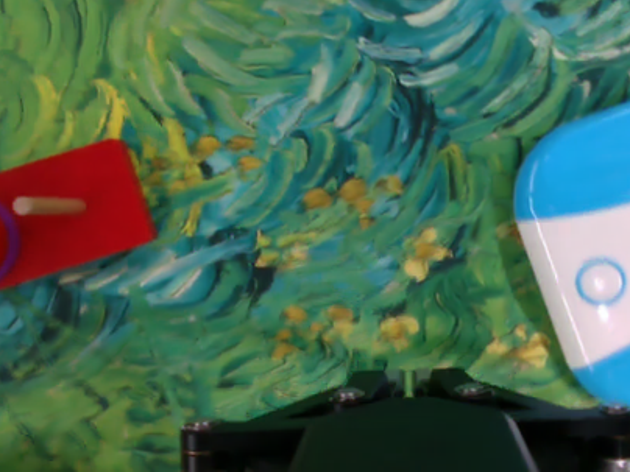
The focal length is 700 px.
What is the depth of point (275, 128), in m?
0.394
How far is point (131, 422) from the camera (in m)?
0.393
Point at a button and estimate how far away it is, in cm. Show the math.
Position in the image: (601, 279)
Edge pixels: (576, 281), (624, 281)
Size in the image = 624 − 576 = 48 px
Real size ≈ 2.6 cm
Distance = focal length × real size / size in the image = 700 × 2.6 / 48 = 37.9 cm
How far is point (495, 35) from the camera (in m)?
0.405
